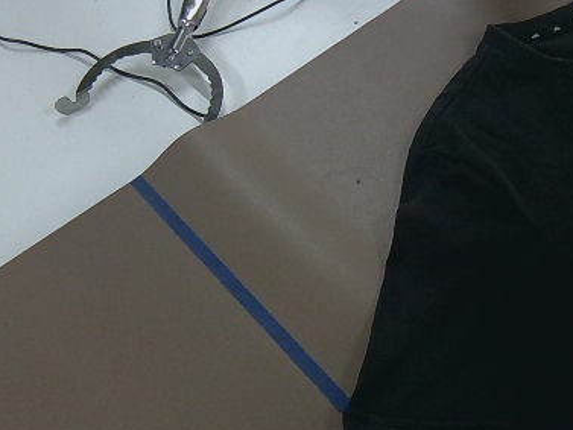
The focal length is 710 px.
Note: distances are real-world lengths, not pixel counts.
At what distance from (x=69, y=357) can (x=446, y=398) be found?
24.3 cm

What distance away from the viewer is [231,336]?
46.6cm

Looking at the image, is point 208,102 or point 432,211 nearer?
point 432,211

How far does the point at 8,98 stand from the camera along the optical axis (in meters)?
0.739

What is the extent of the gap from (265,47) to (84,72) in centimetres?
18.6

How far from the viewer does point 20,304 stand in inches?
19.42

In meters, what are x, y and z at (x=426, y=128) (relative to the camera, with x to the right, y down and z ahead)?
(0.107, -0.066, 0.535)

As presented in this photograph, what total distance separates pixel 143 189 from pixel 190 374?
0.493ft

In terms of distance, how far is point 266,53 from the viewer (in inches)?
29.31

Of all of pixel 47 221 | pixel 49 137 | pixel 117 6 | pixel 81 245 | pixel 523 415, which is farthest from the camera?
pixel 117 6

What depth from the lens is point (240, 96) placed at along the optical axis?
28.03 inches

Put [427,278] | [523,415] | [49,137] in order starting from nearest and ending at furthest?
[523,415] → [427,278] → [49,137]

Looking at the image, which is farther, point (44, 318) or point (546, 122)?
point (546, 122)

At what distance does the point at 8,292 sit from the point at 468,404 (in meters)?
0.316

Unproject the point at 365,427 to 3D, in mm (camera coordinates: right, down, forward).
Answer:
(48, 129, 422)

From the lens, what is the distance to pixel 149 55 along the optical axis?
75.3 centimetres

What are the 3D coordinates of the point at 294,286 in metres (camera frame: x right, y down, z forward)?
(0.005, 0.049, 0.482)

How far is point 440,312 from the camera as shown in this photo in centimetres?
45.7

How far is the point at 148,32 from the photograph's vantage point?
773 millimetres

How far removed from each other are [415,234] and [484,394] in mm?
119

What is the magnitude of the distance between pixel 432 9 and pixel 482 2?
45 mm

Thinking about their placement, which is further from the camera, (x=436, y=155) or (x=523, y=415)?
(x=436, y=155)

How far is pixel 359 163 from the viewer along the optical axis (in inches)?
20.94
